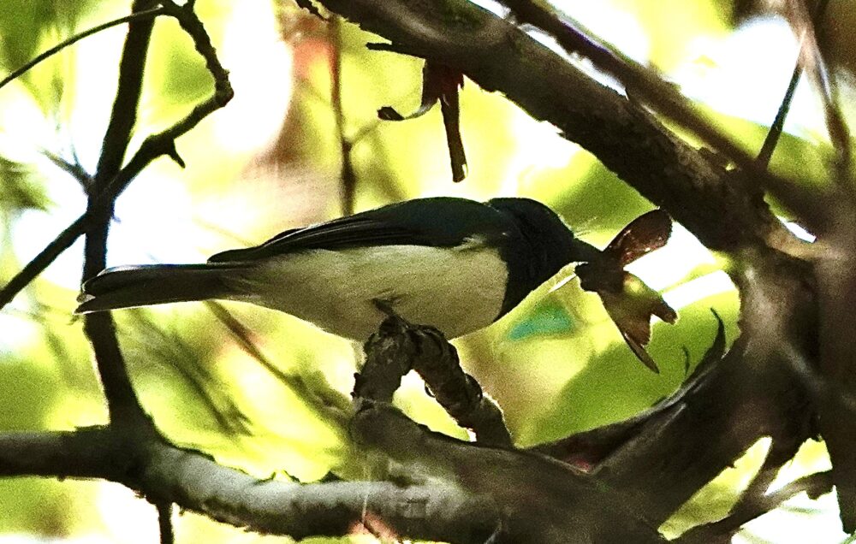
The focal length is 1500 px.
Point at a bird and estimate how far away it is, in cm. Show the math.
Pixel: (371, 269)
Opposite edges: (80, 299), (593, 248)
Size in pixels = √((593 − 80)² + (299 − 248)²) = 516 px
Physical size ≈ 15.2 cm
Distance = focal length × physical size ÷ size in pixels = 1500 × 15.2 ÷ 516 = 44.2 cm
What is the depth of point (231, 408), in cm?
42.0
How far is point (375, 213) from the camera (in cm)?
43.6
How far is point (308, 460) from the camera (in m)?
0.405
